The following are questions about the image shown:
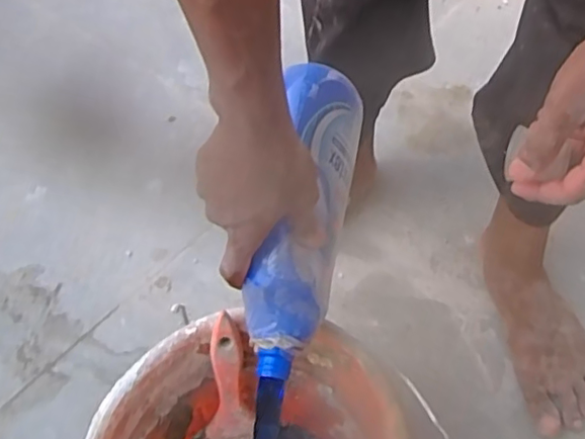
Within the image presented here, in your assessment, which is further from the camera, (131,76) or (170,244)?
(131,76)

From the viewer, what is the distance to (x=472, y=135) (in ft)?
2.71

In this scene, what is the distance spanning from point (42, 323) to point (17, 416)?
10.1 centimetres

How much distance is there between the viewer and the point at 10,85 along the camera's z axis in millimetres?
970

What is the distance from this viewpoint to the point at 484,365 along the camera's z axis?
2.127 ft

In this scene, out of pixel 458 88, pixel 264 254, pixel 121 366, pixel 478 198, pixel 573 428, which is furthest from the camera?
pixel 458 88

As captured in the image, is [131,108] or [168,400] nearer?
[168,400]

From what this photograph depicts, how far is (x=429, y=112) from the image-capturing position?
2.855 feet

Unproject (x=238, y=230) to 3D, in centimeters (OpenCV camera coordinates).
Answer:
(-3.5, 0.6, 41.7)

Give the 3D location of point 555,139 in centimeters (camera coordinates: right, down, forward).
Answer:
(16.3, -5.0, 34.9)

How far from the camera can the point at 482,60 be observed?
0.95 m

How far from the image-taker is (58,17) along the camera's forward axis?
3.519 ft

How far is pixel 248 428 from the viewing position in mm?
569

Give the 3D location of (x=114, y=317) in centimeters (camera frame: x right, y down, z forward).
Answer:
(-19.7, 10.6, 72.1)

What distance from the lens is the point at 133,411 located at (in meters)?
0.51

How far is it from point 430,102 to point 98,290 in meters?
0.53

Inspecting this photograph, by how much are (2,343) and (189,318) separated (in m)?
0.20

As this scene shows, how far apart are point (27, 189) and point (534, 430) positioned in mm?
683

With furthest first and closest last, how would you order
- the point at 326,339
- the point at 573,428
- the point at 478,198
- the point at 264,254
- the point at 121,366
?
the point at 478,198
the point at 121,366
the point at 573,428
the point at 326,339
the point at 264,254

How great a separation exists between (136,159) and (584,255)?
61.2 centimetres

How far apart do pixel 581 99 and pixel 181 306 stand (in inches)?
20.37

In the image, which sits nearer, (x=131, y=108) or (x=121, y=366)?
(x=121, y=366)

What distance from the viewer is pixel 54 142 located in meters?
0.88
